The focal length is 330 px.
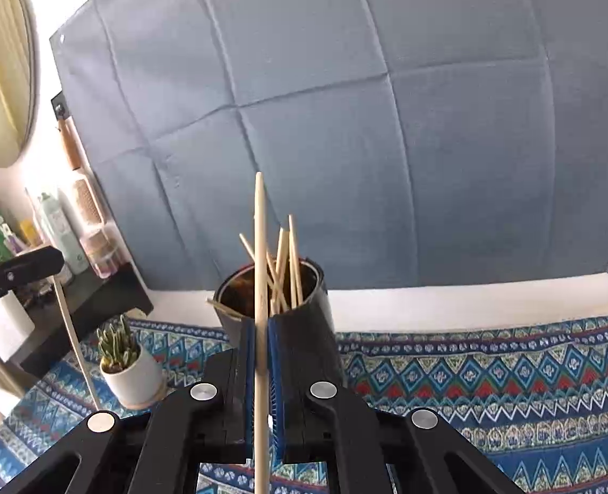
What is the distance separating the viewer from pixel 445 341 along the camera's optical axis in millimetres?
385

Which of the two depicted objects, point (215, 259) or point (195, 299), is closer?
point (215, 259)

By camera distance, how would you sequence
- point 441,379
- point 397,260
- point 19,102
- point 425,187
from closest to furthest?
point 441,379 → point 425,187 → point 397,260 → point 19,102

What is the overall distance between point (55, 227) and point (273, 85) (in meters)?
0.641

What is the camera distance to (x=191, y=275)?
2.053 ft

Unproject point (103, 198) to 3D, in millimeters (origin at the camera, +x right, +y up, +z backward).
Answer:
(-417, 104, -599)

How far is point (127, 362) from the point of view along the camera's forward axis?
36.0 centimetres

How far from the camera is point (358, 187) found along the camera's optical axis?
43.0cm

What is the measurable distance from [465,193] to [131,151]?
1.767ft

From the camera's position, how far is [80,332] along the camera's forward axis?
534 millimetres

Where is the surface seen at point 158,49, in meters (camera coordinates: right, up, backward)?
(-0.210, 0.302, -0.401)

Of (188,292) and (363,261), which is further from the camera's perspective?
(188,292)

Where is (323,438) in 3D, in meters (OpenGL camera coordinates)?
(0.006, -0.043, -0.065)

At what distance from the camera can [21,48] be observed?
1.402 ft

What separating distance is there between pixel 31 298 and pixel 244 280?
67.6 cm

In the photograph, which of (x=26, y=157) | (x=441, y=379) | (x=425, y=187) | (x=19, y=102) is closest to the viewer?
(x=441, y=379)

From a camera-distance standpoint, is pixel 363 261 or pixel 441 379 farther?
pixel 363 261

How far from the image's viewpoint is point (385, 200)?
427 millimetres

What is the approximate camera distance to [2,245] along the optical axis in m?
0.737

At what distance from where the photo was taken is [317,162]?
42.8 cm

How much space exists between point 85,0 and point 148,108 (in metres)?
0.275

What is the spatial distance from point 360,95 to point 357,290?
29.3 centimetres

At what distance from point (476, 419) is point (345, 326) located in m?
0.272
